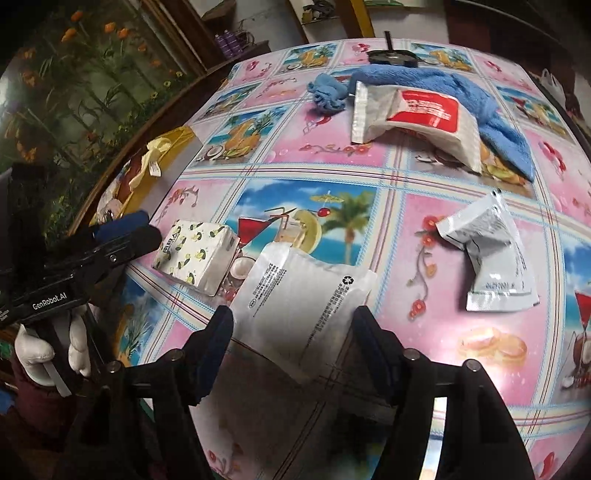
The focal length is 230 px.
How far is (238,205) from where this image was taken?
0.20 metres

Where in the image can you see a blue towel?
(480,100)

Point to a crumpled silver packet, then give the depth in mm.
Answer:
(488, 255), 87 mm

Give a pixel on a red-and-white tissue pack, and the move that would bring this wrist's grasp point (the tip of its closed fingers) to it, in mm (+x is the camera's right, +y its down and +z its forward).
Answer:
[417, 115], offset (98, -144, 8)

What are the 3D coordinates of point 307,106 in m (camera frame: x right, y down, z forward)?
(0.019, -0.189, 0.255)

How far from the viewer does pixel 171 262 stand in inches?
6.45

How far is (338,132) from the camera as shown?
0.21 meters

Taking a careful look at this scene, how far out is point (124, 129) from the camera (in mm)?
779

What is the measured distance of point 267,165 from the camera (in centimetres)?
21.5

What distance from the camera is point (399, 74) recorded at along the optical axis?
5.58 inches

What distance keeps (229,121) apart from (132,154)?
861 millimetres

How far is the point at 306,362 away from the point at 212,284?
0.09 m

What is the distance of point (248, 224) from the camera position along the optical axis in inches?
7.32

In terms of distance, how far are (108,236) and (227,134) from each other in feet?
0.73

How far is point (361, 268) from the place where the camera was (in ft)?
0.44

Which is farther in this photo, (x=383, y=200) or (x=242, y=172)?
(x=242, y=172)

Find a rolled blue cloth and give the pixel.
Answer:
(329, 92)

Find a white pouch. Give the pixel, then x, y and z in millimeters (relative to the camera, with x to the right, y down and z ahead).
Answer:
(299,299), at (4, 30, 137)

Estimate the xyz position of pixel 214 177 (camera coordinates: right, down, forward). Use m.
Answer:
(-0.092, -0.086, 0.245)

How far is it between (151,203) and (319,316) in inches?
10.20

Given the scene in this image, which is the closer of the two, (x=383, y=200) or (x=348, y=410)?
(x=348, y=410)
